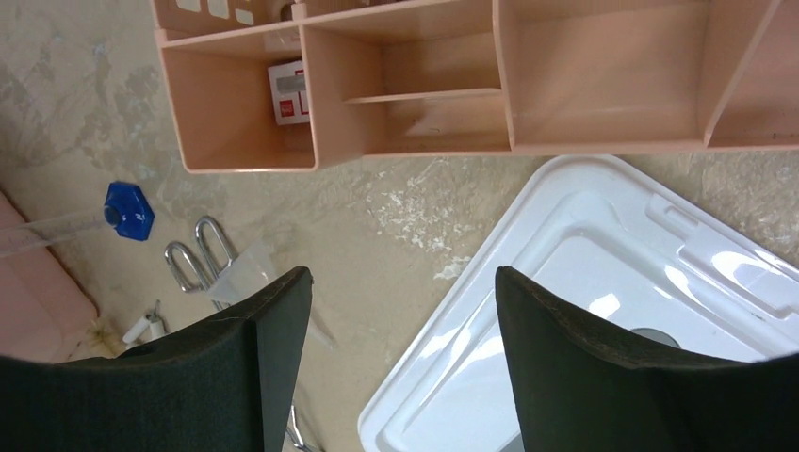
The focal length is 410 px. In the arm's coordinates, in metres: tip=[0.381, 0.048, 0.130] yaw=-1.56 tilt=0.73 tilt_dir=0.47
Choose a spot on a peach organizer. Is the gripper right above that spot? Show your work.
Peach organizer: pixel (445, 77)
Going straight down, the gripper lands at: (474, 212)
Error right in the image: about -0.017 m
Error up in the image: about 0.078 m
Image right, in the arm's axes = (cos(yaw), sin(yaw)) = (cos(-1.56), sin(-1.56)) = (0.011, -1.000)
Image up, in the arm's axes = (-sin(yaw), cos(yaw)) = (1.000, 0.011)
Move = error right * image right + error up * image up = -0.017 * (0.011, -1.000) + 0.078 * (1.000, 0.011) = (0.078, 0.018) m
New position = tip + move = (0.381, 0.048) + (0.078, 0.018) = (0.459, 0.066) m
Length of the move = sqrt(0.078^2 + 0.018^2) = 0.080 m
Lined up (within 0.02 m)? 0.080 >= 0.02, so no
